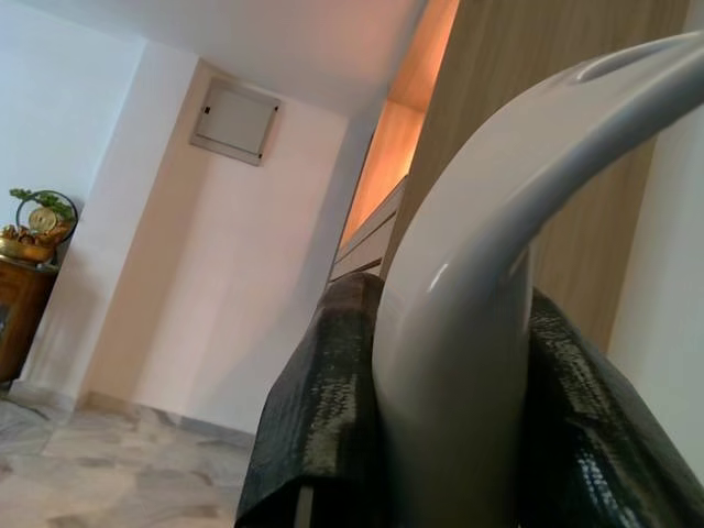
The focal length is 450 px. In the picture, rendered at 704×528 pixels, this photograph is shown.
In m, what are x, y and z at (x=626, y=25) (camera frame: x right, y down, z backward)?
(0.526, -0.448, -0.849)

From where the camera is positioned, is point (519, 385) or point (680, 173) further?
point (680, 173)

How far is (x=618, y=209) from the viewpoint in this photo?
2.829ft

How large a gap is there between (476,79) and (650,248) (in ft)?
1.505

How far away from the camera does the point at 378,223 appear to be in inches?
41.45

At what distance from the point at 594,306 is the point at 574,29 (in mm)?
532

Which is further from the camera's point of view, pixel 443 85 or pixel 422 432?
pixel 443 85

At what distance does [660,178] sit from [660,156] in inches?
2.02

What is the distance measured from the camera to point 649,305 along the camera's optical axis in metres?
0.812

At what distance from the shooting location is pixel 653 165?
87.9 cm

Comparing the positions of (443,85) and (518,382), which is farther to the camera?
(443,85)

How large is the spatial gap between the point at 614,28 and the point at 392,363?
103.5cm

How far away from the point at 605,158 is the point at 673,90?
0.42 inches

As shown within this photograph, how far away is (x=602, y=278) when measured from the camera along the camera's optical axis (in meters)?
0.860

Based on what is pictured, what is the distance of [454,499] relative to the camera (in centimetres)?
6.0

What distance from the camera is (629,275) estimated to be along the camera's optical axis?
2.847ft

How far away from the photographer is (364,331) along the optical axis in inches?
2.65

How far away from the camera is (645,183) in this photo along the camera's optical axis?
872 millimetres

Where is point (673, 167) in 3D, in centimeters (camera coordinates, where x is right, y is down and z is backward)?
(61.0, -17.3, -83.7)

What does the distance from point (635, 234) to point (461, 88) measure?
1.464 feet

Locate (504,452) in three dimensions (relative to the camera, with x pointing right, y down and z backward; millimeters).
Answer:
(21, 27, -60)
